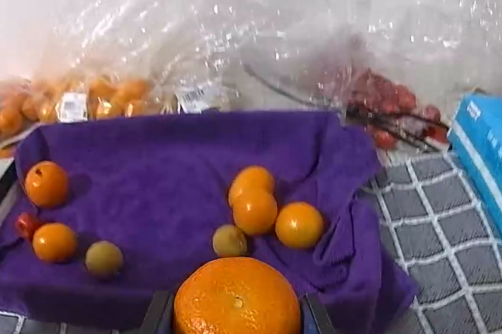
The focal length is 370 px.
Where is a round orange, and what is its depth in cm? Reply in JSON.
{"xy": [235, 311], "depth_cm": 10.2}
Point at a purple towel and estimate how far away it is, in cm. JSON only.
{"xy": [151, 180], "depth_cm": 33.8}
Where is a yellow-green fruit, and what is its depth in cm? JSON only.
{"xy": [103, 259], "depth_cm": 25.4}
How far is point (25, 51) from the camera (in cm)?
45.6
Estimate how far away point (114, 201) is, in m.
0.32
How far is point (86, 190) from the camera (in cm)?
33.5
